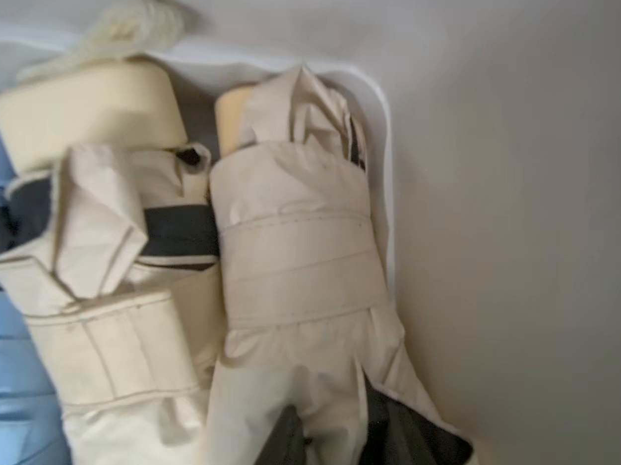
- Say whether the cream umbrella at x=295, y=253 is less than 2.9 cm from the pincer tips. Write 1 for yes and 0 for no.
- 0
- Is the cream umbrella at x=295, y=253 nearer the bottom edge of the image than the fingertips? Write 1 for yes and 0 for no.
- 0
